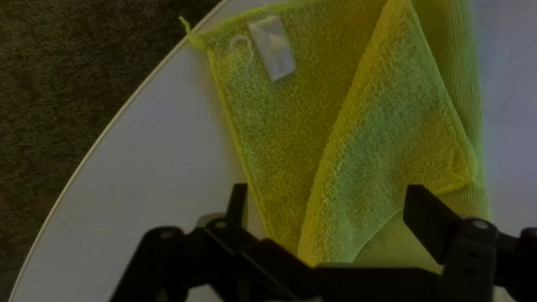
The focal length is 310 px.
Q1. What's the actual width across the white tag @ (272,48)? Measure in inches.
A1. 0.8 inches

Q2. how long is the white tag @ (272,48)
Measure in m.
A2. 0.038 metres

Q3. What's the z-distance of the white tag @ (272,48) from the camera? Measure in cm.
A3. 19.8 centimetres

